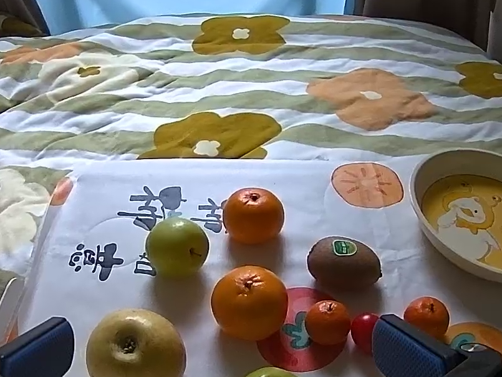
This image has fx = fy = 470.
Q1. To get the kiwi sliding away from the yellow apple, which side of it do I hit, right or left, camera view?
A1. left

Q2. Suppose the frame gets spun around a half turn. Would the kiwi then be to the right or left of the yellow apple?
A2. left

